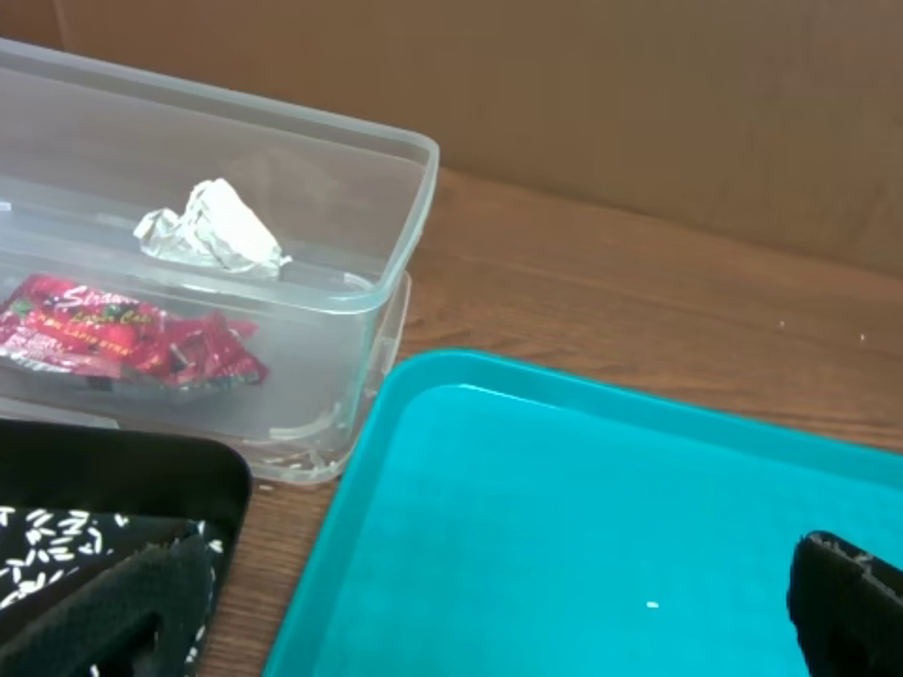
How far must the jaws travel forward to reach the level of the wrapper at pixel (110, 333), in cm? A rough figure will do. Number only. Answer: 15
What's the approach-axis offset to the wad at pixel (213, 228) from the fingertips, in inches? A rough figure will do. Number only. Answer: 10
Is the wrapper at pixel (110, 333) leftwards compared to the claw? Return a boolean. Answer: True
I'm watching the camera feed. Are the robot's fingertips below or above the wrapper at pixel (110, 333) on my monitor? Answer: Below
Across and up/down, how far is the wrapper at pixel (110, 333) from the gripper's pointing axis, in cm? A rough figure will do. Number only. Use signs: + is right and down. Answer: -16, 3
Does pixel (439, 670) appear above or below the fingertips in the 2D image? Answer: Below
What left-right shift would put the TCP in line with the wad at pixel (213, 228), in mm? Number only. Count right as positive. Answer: -157
